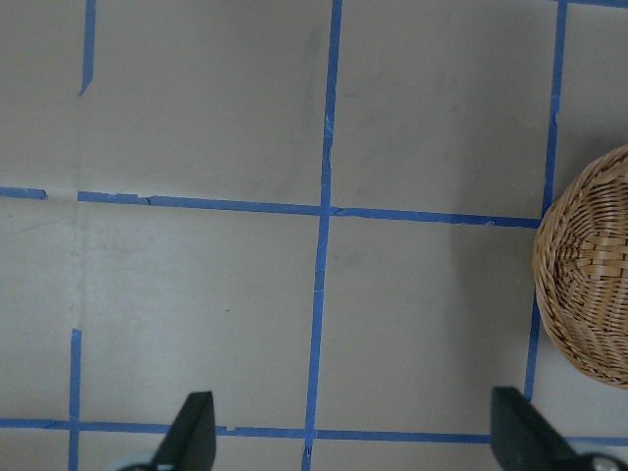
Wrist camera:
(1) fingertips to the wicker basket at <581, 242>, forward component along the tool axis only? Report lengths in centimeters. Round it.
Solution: 32 centimeters
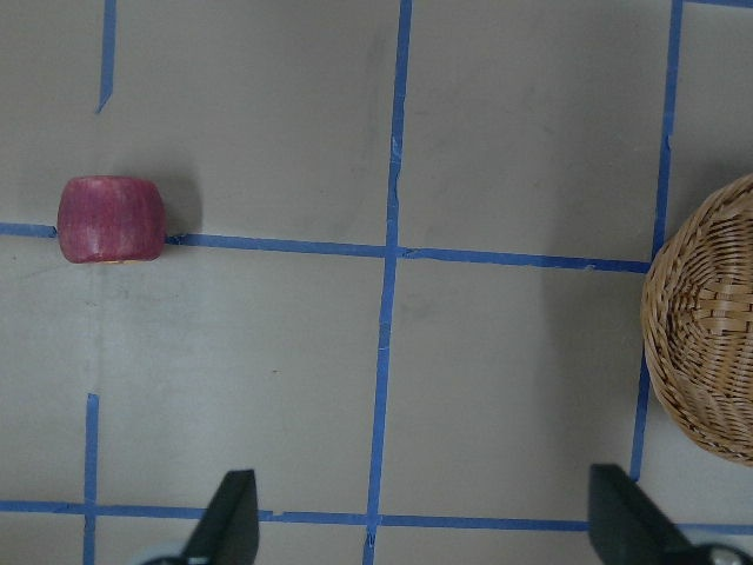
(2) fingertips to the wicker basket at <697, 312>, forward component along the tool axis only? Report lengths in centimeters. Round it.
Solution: 32 centimeters
